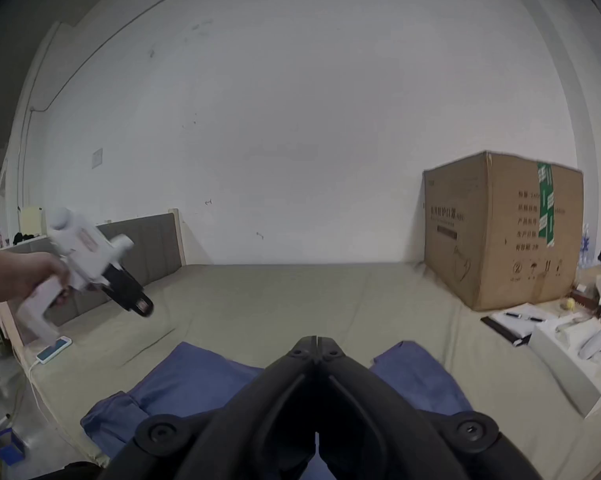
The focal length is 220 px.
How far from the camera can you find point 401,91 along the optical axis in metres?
0.986

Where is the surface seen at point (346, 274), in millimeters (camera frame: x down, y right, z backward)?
(157, 210, -1012)

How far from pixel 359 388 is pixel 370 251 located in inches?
46.46

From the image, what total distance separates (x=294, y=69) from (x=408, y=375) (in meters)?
1.483

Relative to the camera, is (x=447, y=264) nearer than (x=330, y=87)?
Yes

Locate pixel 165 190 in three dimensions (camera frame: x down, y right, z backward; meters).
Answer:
(-0.347, -0.945, -1.374)

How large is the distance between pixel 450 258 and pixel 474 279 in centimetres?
21.1

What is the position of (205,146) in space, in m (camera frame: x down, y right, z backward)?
(-0.585, -0.600, -1.262)

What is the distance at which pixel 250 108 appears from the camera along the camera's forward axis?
45.95 inches

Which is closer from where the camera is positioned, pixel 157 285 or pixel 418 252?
pixel 157 285

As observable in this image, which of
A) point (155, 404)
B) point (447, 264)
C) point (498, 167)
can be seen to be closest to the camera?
point (155, 404)

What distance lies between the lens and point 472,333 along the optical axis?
1.426 ft

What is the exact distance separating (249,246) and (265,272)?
261 mm

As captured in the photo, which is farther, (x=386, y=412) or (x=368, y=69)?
(x=368, y=69)

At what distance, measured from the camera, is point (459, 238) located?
682 millimetres

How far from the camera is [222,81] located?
3.824 feet

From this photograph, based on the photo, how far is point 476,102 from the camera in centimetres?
88.9

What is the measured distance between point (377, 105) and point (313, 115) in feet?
1.158

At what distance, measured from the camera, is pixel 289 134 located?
115.5 centimetres

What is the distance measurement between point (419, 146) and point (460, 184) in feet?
1.612

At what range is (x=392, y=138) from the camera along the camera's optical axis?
3.455 feet

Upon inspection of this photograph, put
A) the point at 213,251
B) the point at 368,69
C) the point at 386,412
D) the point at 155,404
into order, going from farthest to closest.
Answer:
the point at 213,251 > the point at 368,69 > the point at 155,404 > the point at 386,412

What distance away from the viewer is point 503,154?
0.441 meters
